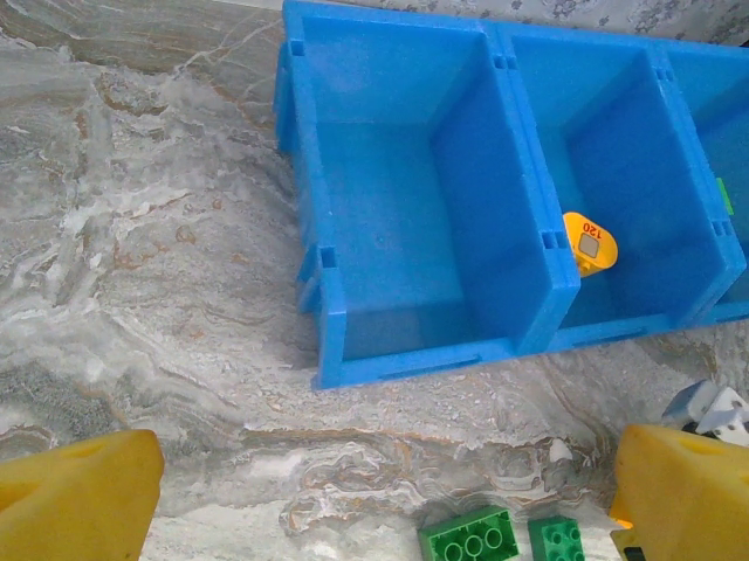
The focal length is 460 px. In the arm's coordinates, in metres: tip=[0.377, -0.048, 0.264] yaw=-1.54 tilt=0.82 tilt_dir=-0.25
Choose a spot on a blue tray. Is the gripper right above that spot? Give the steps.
Blue tray: pixel (533, 292)
Going straight down, the gripper lands at: (287, 442)
Gap right in the image ≈ 0.146 m
Gap up in the image ≈ 0.094 m
Image right, in the arm's axes = (cos(yaw), sin(yaw)) = (cos(-1.54), sin(-1.54)) = (0.031, -1.000)
Image up, in the arm's axes = (-sin(yaw), cos(yaw)) = (1.000, 0.031)
Move = gap right × image right + gap up × image up = 0.146 × (0.031, -1.000) + 0.094 × (1.000, 0.031) = (0.099, -0.143) m
New position = tip + move = (0.377, -0.048) + (0.099, -0.143) = (0.476, -0.191) m
Distance to move = √(0.099² + (-0.143)²) = 0.174 m
Lined up (within 0.02 m)? 0.174 ≥ 0.02, so no
